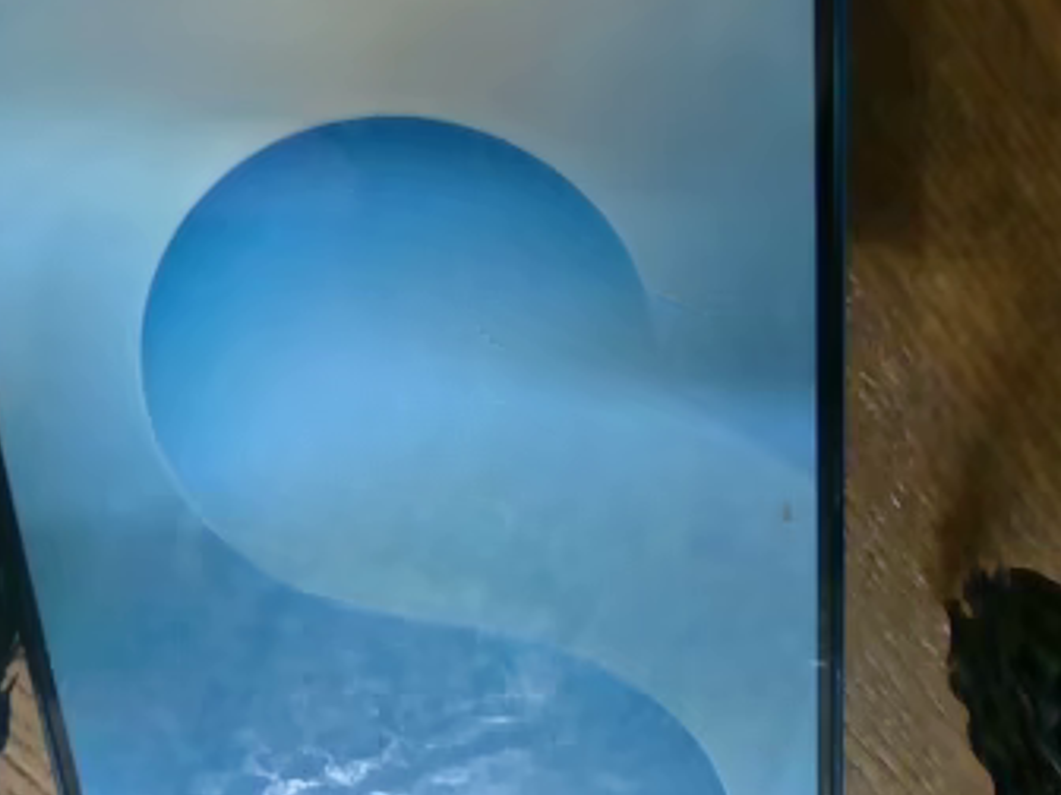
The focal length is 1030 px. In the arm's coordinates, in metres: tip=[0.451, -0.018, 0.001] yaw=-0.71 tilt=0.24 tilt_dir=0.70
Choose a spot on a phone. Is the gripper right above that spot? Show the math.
Phone: pixel (361, 14)
Where the gripper would land: (497, 614)
Error right in the image ≈ -0.011 m
Error up in the image ≈ 0.055 m
Image right, in the arm's axes = (cos(yaw), sin(yaw)) = (cos(-0.71), sin(-0.71)) = (0.758, -0.652)
Image up, in the arm's axes = (-sin(yaw), cos(yaw)) = (0.652, 0.758)
Move = error right × image right + error up × image up = -0.011 × (0.758, -0.652) + 0.055 × (0.652, 0.758) = (0.028, 0.049) m
Target = tip + move = (0.451, -0.018) + (0.028, 0.049) = (0.479, 0.031) m
Length of the move = √(0.028² + 0.049²) = 0.056 m
Lined up (within 0.02 m)? 0.056 ≥ 0.02, so no
